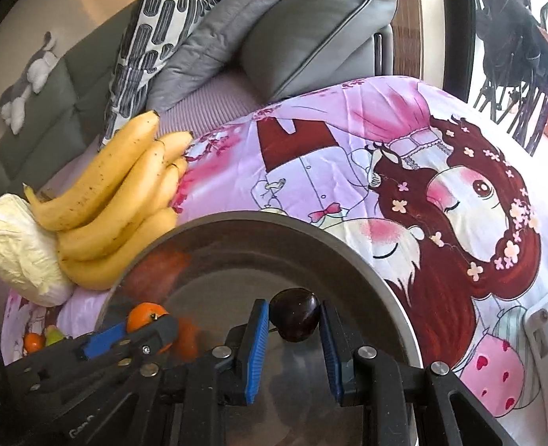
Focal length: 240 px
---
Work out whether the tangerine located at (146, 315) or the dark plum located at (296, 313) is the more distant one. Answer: the tangerine
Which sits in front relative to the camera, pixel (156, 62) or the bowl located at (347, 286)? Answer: the bowl located at (347, 286)
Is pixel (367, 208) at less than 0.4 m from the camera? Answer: yes
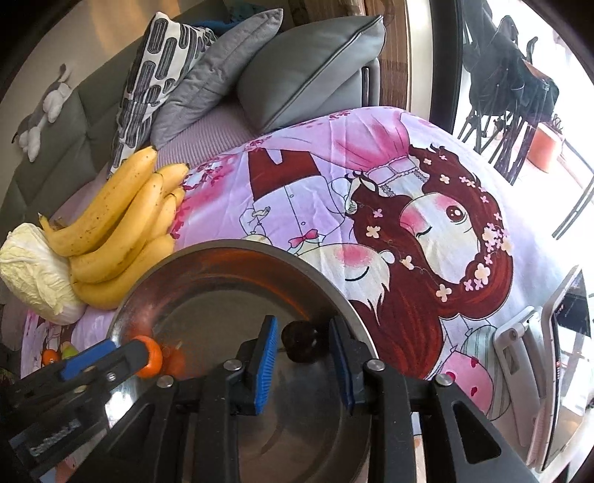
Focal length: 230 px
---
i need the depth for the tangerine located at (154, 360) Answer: roughly 0.146 m
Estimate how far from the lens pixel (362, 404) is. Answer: roughly 0.066 m
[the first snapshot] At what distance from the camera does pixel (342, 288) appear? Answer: roughly 0.137 m
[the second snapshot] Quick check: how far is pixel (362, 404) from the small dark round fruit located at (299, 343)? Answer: roughly 0.076 m
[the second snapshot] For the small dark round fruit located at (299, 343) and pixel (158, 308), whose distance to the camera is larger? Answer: pixel (158, 308)
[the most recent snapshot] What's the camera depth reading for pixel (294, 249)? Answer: roughly 0.197 m
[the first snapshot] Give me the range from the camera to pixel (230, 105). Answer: roughly 0.391 m
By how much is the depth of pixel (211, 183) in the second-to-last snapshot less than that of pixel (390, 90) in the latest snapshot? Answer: 0.128 m
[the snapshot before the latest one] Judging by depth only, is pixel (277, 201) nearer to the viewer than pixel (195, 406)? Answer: no
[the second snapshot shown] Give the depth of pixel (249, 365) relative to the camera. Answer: roughly 0.082 m
